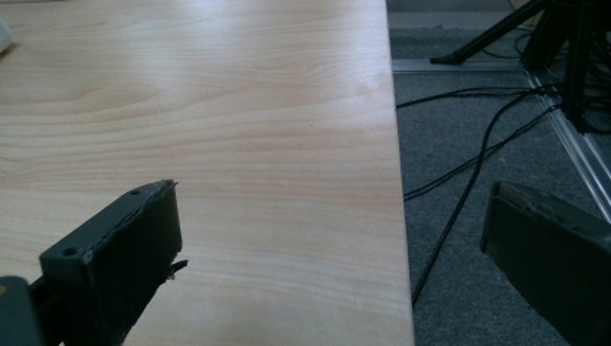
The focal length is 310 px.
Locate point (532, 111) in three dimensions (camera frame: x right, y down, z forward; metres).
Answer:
(0.759, -0.203, 1.037)

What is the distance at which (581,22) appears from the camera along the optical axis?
37.32 inches

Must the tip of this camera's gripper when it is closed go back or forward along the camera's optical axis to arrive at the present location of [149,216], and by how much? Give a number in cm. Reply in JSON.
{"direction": "back", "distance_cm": 3.8}

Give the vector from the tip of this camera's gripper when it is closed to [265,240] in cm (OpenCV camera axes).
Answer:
(-2.5, 2.2, 1.9)

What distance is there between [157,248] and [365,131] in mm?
119

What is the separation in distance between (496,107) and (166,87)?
45.31 inches

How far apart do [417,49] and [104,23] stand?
4.263 ft

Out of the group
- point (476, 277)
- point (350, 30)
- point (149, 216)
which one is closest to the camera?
point (149, 216)

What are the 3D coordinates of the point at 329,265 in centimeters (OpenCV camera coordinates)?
(0.9, 3.6, 12.2)

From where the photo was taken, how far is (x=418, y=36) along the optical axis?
1.392m

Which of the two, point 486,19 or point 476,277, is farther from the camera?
point 486,19

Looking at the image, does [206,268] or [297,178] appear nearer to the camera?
[206,268]

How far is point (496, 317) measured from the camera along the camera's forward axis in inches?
26.38

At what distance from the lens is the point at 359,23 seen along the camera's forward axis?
0.239 metres

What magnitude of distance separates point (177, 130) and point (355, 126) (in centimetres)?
10.0

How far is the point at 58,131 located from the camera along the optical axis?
188 millimetres

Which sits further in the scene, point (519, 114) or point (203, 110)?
point (519, 114)

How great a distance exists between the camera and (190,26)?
259 millimetres

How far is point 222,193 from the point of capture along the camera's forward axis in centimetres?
14.8

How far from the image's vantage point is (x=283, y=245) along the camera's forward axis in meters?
0.129

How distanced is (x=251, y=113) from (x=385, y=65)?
0.301 ft

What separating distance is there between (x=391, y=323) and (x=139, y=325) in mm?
90

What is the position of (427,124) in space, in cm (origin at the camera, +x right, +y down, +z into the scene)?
(41.0, -16.1, 104.8)

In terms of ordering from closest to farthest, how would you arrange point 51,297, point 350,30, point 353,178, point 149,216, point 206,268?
1. point 51,297
2. point 149,216
3. point 206,268
4. point 353,178
5. point 350,30

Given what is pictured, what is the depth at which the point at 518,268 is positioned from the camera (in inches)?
3.01

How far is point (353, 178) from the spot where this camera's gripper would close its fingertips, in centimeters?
3.8

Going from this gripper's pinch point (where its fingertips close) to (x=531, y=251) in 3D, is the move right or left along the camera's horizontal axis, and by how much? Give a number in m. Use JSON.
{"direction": "right", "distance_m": 0.044}
